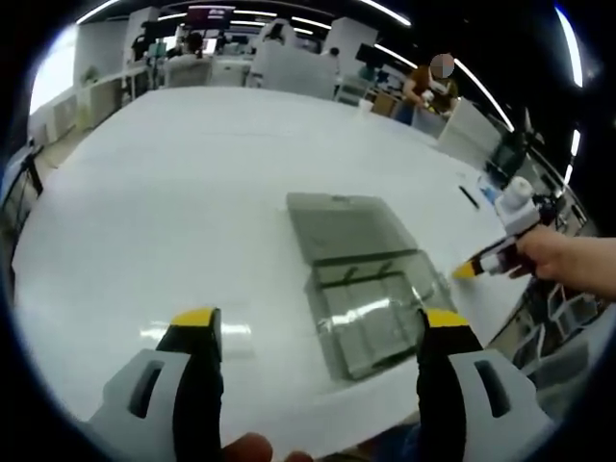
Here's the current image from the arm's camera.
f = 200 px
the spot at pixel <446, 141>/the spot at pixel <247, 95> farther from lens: The spot at pixel <446, 141>.
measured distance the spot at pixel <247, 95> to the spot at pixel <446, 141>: 106.3 centimetres.
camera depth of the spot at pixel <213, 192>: 28.2 centimetres.
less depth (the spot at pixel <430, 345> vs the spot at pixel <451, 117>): The spot at pixel <430, 345>.
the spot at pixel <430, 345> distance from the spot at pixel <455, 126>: 124.2 centimetres.
